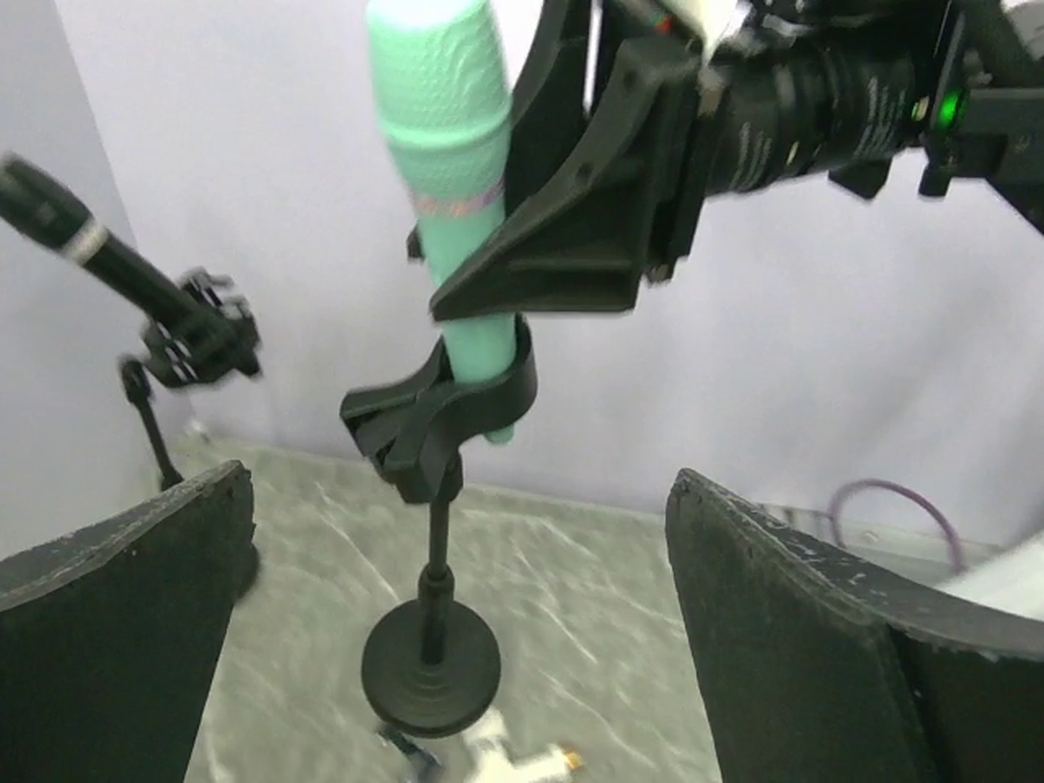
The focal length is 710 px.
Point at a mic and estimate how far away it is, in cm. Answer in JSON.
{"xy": [444, 101], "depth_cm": 21.5}
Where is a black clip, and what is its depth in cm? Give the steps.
Pixel: (410, 420)
Endpoints: (373, 460), (534, 368)
Span in the image = sqrt((534 - 373)^2 + (460 - 368)^2) = 185 px
Real span: about 8.7 cm
Depth = focal length * real span / span in the image = 710 * 8.7 / 185 = 33.4 cm
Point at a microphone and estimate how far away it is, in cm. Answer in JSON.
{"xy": [30, 199], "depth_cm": 46.5}
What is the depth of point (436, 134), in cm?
22.2
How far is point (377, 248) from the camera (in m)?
0.72
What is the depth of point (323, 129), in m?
0.65
